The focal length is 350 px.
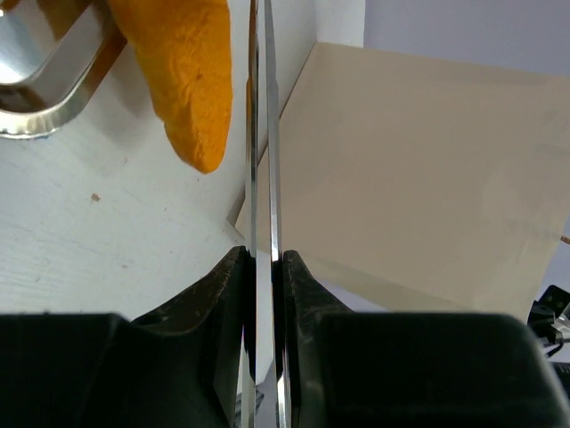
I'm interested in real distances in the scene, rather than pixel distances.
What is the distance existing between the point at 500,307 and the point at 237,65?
328 mm

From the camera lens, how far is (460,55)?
0.595 meters

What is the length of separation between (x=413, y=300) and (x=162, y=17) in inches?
12.65

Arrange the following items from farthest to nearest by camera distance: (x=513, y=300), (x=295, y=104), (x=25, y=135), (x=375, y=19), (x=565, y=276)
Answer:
(x=565, y=276)
(x=375, y=19)
(x=295, y=104)
(x=513, y=300)
(x=25, y=135)

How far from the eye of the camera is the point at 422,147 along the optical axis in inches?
14.14

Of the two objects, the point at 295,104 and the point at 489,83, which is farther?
the point at 295,104

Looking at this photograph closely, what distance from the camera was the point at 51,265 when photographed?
7.82 inches

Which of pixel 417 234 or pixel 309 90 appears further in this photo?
pixel 309 90

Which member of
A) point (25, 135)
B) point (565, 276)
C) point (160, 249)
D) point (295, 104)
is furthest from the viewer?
point (565, 276)

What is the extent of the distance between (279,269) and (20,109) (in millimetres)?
131

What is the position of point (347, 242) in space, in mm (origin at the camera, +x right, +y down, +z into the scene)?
(71, 26, 359)

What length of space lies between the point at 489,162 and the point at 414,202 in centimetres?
8.1

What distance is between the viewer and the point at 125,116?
0.687 ft

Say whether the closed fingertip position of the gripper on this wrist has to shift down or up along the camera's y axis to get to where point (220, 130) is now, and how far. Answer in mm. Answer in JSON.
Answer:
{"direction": "up", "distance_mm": 68}

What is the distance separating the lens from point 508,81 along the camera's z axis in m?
0.345

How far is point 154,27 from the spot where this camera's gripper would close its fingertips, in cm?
11.1

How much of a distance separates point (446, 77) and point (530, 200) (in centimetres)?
15.0

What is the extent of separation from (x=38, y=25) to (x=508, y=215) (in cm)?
38.1

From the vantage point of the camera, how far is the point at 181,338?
42 millimetres

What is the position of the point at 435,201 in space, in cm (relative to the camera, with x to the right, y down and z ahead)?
(15.7, -1.5, 34.7)

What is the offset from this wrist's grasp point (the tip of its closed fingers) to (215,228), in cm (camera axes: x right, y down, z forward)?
(-6.2, -0.5, 22.1)

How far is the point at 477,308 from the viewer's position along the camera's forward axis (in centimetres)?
33.0

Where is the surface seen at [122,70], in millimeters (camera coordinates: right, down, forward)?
(-88, -83, 196)

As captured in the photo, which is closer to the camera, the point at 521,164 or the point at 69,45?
the point at 69,45

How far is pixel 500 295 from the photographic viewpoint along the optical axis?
1.078 feet

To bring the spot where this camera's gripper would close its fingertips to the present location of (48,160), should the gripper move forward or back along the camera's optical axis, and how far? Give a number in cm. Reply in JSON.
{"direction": "forward", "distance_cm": 2.6}

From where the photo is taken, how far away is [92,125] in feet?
0.626
